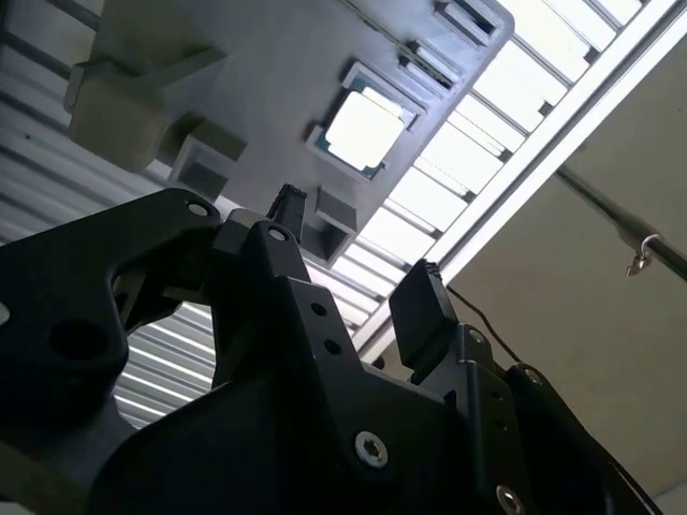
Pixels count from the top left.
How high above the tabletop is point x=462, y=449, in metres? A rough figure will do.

0.25

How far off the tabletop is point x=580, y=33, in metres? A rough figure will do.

0.00

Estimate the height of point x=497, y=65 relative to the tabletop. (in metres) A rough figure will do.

0.00

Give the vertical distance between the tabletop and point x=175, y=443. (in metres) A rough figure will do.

0.26

